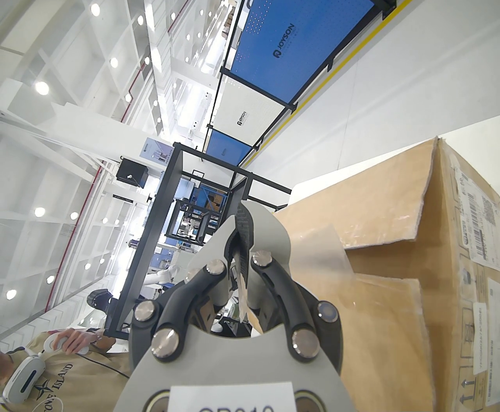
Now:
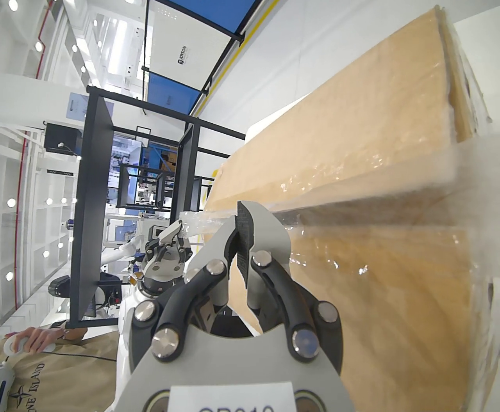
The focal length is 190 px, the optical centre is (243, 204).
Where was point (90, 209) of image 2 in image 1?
[152, 234]
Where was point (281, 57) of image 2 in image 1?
[328, 125]
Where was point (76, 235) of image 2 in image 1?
[137, 253]
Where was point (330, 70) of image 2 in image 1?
[373, 141]
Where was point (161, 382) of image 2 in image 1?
on the gripper
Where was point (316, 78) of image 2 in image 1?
[359, 146]
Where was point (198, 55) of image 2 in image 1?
[254, 118]
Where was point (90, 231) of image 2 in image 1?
[146, 252]
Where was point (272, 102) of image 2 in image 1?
[315, 163]
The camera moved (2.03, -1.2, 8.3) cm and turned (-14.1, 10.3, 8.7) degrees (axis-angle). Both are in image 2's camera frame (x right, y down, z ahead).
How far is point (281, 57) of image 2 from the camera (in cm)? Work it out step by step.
In image 1: (328, 125)
Lens distortion: too large to triangulate
Depth by eye ~ 137.6 cm
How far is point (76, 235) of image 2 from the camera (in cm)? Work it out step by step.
In image 1: (137, 253)
Lens distortion: too large to triangulate
Depth by eye ~ 56.8 cm
